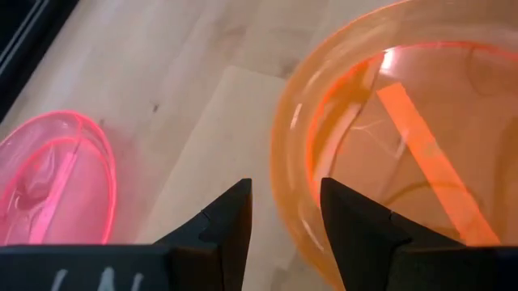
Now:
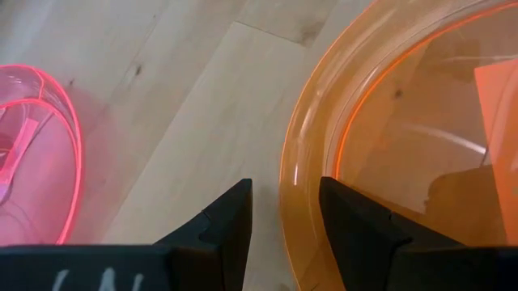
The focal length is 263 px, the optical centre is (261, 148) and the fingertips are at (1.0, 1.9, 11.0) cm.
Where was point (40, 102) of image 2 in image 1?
[78, 138]
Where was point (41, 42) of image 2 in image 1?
[79, 92]
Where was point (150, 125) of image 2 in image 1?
[167, 151]
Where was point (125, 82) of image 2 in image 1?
[146, 118]
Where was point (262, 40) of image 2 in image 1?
[251, 78]
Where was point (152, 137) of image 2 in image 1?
[169, 161]
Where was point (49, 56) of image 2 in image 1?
[86, 102]
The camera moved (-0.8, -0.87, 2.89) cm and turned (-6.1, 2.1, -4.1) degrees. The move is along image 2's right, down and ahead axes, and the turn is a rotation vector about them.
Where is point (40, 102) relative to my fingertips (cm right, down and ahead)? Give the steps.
Match in image 1: (78, 138)
Lens distortion: small
Corrected for the turn = (78, 138) rotated by (6.1, -2.1, 4.1) degrees = (63, 95)
Disparity in x = 63 - 40 = 23 px
Pixels from centre = 63 - 261 = -198 px
Depth = (focal length × move right - pixels from centre × move ahead) / disparity = (263 × (-0.8) - (-198) × 2.89) / 23 = (-210.4 - (-572.22)) / 23 = 361.82 / 23 = 15.7 cm
Right of the camera ≈ -13.4 cm
Down from the camera ≈ -2.8 cm
Offset = (right, down, depth) - fingertips = (-13.4, -2.8, 15.7) - (1.0, 1.9, 11.0) = (-14.4, -4.7, 4.7) cm
Is that point where the fingertips would close? no
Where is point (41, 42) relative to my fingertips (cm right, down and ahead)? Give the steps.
Match in image 1: (79, 92)
Lens distortion: small
Corrected for the turn = (79, 92) rotated by (6.1, -2.1, 4.1) degrees = (64, 46)
Disparity in x = 64 - 41 = 23 px
Pixels from centre = 64 - 261 = -197 px
Depth = (focal length × move right - pixels from centre × move ahead) / disparity = (263 × (-0.8) - (-197) × 2.89) / 23 = (-210.4 - (-569.33)) / 23 = 358.93 / 23 = 15.6 cm
Right of the camera ≈ -13.2 cm
Down from the camera ≈ -6.4 cm
Offset = (right, down, depth) - fingertips = (-13.2, -6.4, 15.6) - (1.0, 1.9, 11.0) = (-14.2, -8.3, 4.6) cm
Is that point where the fingertips would close? no
